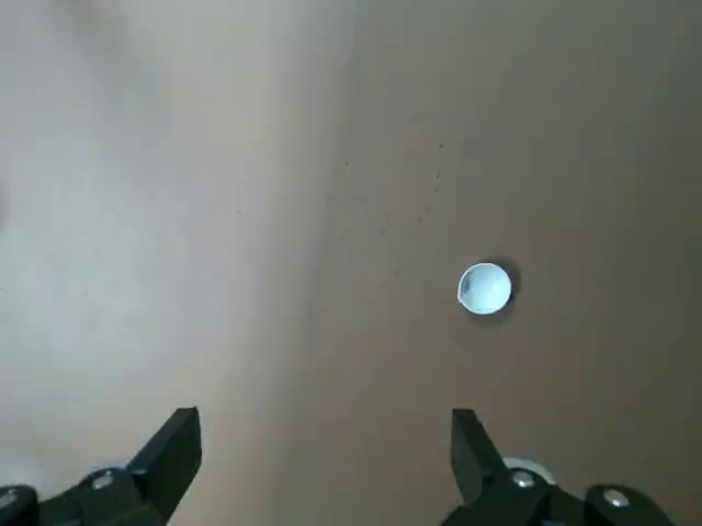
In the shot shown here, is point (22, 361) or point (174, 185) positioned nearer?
point (174, 185)

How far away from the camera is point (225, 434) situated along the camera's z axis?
1.967 ft

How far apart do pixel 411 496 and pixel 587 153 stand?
524 mm

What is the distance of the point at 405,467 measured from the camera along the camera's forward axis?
1.964 ft

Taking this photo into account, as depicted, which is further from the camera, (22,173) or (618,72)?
(22,173)

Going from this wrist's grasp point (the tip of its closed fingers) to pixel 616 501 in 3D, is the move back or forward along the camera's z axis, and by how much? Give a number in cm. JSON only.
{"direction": "back", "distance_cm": 6.8}

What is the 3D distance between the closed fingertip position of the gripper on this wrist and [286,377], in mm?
449

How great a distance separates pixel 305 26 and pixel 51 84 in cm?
33.5

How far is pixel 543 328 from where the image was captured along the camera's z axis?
56.7 cm

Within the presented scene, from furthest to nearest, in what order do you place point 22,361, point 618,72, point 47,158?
point 22,361 > point 47,158 > point 618,72

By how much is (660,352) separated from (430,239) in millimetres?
347

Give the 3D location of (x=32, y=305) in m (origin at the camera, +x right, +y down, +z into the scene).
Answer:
(-0.442, 0.056, 0.582)

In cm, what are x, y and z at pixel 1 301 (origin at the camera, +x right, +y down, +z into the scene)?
(-48.5, 5.1, 58.2)

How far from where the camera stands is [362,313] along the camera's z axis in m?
0.571

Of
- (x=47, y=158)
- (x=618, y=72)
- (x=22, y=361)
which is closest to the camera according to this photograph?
(x=618, y=72)

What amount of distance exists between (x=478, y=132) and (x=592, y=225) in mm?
192

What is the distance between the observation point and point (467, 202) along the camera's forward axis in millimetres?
547

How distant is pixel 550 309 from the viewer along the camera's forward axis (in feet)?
1.847

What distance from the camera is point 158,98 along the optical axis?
540 millimetres

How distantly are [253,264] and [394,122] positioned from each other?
259mm

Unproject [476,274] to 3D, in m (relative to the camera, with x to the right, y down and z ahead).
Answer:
(0.161, 0.013, 0.551)

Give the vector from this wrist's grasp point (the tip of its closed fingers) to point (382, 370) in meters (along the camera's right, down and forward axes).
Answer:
(0.049, 0.091, 0.425)

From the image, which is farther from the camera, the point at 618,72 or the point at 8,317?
the point at 8,317

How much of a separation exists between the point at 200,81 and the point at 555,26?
1.464 feet

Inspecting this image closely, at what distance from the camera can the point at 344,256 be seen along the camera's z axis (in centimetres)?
56.1

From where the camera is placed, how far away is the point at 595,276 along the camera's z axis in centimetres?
55.5

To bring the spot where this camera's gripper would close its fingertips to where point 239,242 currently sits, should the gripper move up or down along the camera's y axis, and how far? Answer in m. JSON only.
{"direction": "up", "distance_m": 0.084}
